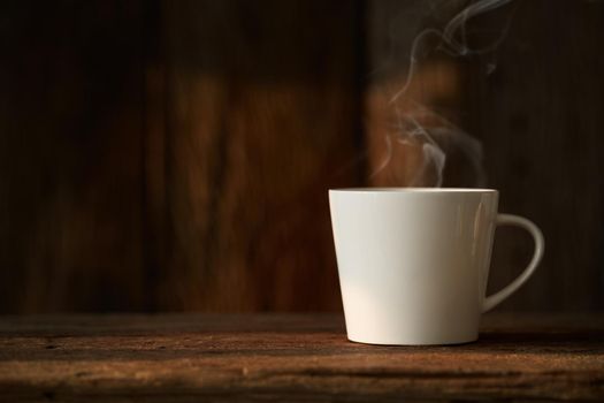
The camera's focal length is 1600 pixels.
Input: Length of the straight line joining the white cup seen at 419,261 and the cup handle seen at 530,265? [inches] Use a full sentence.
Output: The actual distance between the white cup seen at 419,261 and the cup handle seen at 530,265 is close to 3.1 inches.
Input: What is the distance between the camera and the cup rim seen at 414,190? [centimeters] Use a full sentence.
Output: The cup rim seen at 414,190 lies at roughly 92.5 centimeters from the camera.
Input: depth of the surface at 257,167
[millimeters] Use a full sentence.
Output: In camera coordinates, the surface at 257,167 has a depth of 1024 millimeters.
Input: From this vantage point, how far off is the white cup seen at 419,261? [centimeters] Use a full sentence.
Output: The white cup seen at 419,261 sits 85.2 centimeters from the camera.
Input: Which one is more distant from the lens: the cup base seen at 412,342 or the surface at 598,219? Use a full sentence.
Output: Ranking the cup base seen at 412,342 and the surface at 598,219 by depth, the farther comes out as the surface at 598,219.
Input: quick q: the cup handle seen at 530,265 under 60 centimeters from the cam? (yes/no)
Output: No
